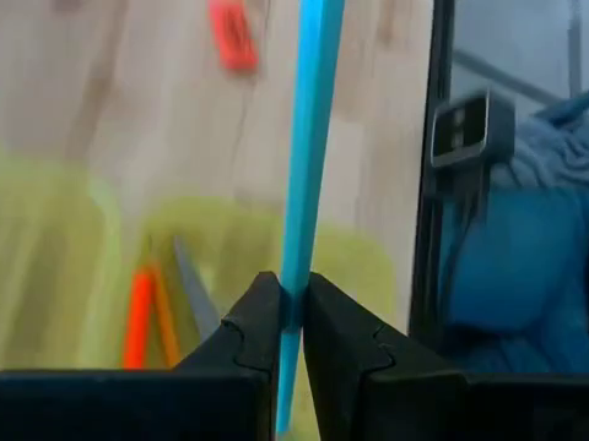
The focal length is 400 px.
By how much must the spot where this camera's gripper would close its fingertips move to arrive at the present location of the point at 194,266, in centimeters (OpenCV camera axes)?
(-5.7, 0.6, 10.8)

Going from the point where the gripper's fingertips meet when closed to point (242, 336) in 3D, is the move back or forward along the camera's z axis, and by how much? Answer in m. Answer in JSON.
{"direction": "back", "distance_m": 0.041}

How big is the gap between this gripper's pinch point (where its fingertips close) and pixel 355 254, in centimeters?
16.1

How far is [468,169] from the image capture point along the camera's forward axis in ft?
0.911

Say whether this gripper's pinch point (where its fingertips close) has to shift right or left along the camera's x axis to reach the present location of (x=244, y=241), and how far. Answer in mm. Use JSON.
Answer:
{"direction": "left", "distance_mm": 31}

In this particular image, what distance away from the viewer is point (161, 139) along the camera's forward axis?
22.5cm

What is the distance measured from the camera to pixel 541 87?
181.8 cm

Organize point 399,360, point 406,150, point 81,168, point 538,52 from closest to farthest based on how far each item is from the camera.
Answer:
point 399,360
point 81,168
point 406,150
point 538,52

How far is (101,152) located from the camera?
0.689ft

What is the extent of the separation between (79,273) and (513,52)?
203.7 centimetres

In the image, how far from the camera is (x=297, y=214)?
0.089 meters

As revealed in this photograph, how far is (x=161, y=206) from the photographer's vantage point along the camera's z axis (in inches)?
8.61

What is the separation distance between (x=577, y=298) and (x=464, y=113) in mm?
497

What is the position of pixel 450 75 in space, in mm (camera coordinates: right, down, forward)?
(124, -116, 327)

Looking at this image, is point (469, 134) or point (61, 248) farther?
point (469, 134)

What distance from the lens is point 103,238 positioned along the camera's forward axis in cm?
20.1

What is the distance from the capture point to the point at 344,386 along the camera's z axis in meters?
0.068

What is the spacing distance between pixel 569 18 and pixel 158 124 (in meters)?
2.430

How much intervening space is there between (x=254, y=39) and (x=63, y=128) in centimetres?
13.3

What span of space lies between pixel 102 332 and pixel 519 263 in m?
0.608

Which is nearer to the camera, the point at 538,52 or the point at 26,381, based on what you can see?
the point at 26,381

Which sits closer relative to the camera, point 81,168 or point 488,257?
point 81,168

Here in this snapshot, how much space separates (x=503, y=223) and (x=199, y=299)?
0.564 meters

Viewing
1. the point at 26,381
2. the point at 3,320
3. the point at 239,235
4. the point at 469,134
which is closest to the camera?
the point at 26,381

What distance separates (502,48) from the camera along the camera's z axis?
5.729 feet

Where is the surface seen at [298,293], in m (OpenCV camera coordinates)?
(0.001, 0.018, 0.098)

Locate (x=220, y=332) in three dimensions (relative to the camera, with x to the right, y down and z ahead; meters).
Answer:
(-0.013, 0.020, 0.070)
